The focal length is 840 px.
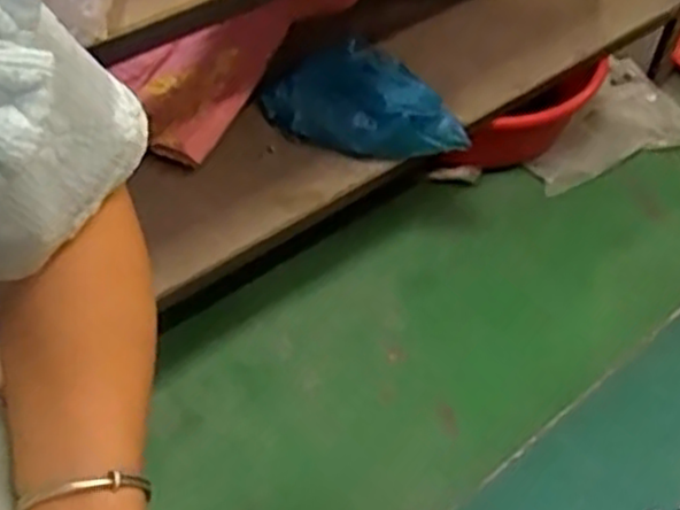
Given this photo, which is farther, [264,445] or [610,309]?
[610,309]

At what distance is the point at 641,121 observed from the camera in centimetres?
157.0

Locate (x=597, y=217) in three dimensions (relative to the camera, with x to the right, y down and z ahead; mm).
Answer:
(447, -65, 1450)

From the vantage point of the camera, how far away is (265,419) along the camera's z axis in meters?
1.20

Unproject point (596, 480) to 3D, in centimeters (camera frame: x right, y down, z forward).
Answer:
(11.7, 10.2, 37.6)

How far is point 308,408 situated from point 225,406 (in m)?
0.12

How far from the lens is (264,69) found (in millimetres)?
1263

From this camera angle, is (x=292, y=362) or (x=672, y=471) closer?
(x=672, y=471)

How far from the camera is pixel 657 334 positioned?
1.397 ft

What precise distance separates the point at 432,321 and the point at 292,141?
350 millimetres

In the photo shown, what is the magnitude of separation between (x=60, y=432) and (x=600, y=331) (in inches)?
43.16

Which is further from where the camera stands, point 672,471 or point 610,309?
point 610,309

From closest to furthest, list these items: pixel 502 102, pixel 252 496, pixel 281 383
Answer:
pixel 252 496 → pixel 281 383 → pixel 502 102

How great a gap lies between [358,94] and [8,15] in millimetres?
933

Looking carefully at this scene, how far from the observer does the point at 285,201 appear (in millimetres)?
1188

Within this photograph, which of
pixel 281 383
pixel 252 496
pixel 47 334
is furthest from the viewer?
pixel 281 383

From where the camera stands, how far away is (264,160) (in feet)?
4.04

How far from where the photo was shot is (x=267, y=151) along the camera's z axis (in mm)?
1242

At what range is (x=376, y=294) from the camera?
1.32 meters

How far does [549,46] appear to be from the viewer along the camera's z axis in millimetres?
1417

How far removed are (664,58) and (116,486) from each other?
5.149 ft

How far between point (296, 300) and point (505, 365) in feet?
1.11

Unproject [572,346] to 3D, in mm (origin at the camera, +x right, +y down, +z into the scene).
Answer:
(363, 142, 1300)
